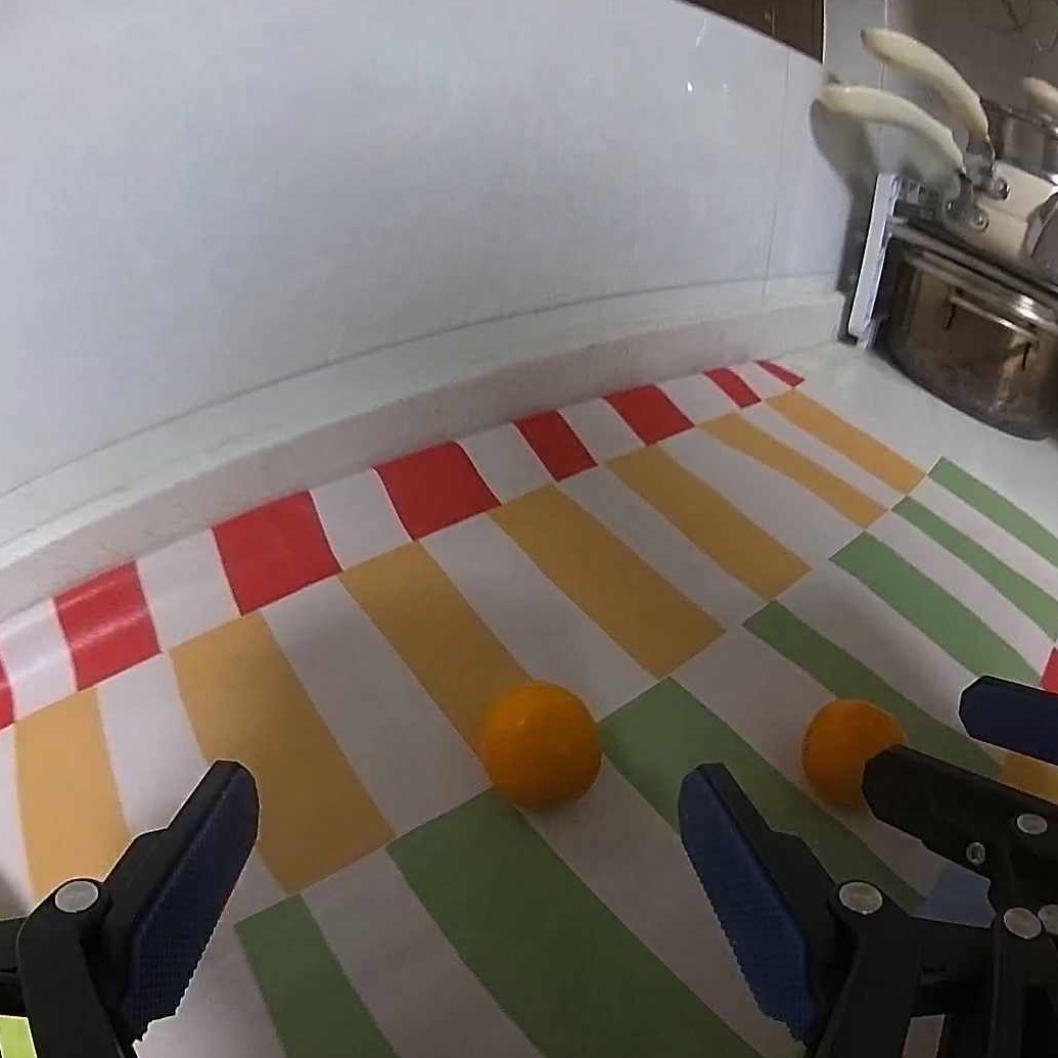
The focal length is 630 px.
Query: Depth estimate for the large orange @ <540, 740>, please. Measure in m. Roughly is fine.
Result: 0.16
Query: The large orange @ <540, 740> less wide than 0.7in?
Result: No
